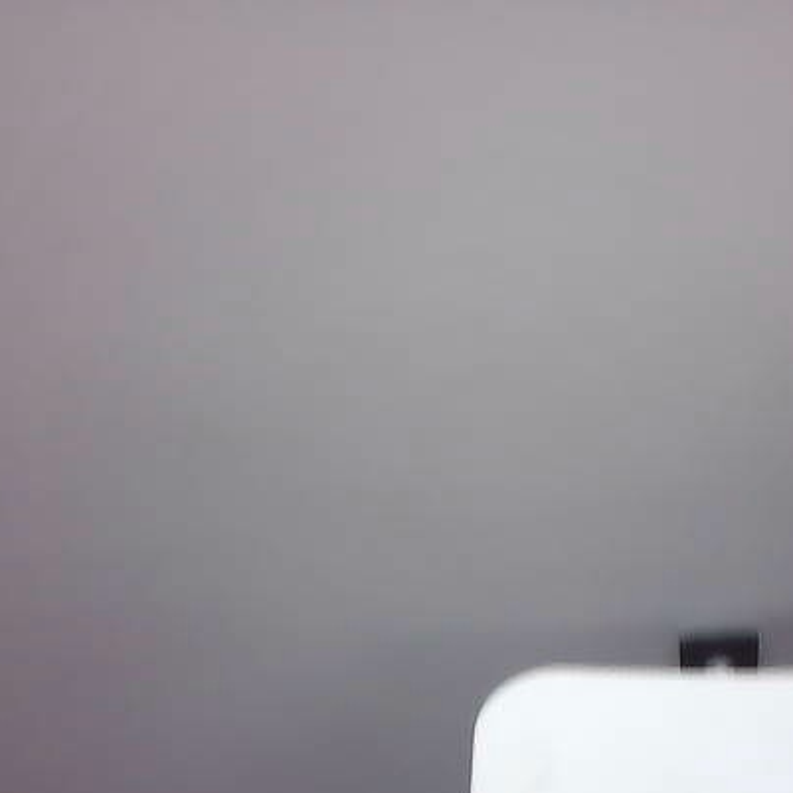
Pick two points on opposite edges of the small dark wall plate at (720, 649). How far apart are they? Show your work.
True size ≈ 8.9 cm
Edge pixels: (679, 650), (760, 650)
Size in pixels = 760 - 679 = 81 px
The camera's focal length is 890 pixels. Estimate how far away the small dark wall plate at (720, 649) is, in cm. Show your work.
Depth = focal length × true size / size in pixels = 890 × 8.9 / 81 = 97.8 cm
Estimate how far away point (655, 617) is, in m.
0.978
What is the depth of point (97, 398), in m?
0.847
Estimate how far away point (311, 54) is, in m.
0.690
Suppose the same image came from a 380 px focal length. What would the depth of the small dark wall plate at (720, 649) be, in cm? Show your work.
Depth = focal length × true size / size in pixels = 380 × 8.9 / 81 = 41.8 cm
